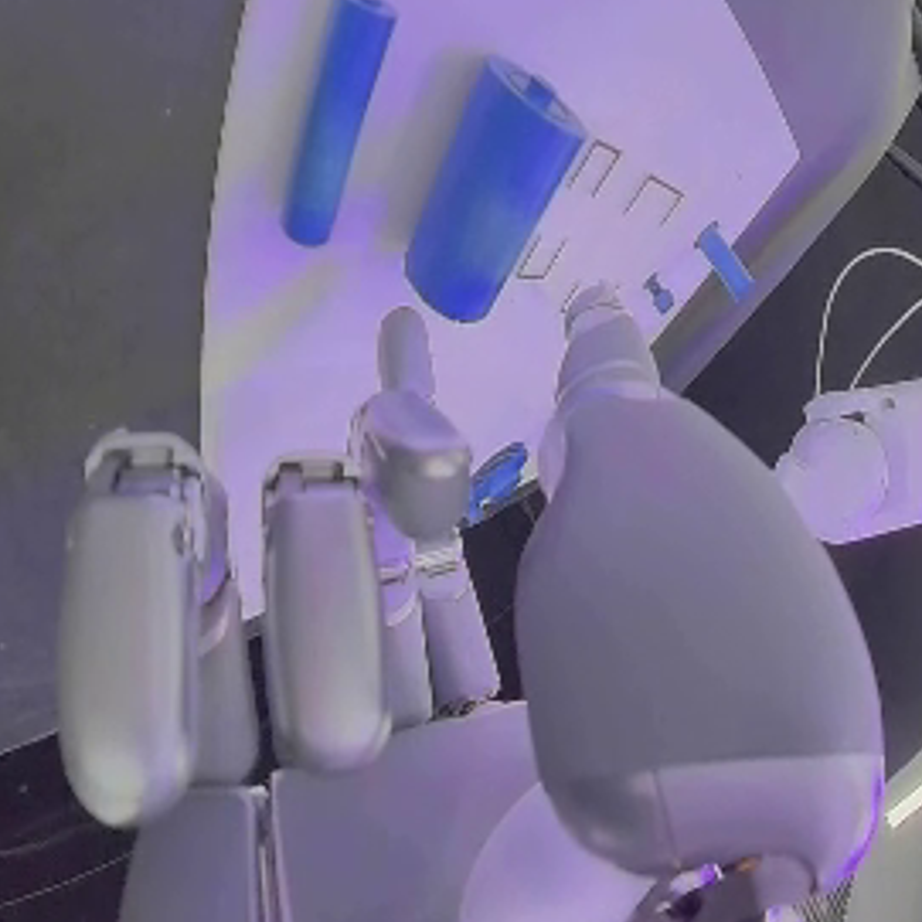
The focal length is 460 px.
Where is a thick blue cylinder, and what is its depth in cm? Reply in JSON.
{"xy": [508, 151], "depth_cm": 11.0}
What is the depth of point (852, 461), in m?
0.321
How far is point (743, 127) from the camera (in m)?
0.220
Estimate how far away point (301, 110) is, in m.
0.093
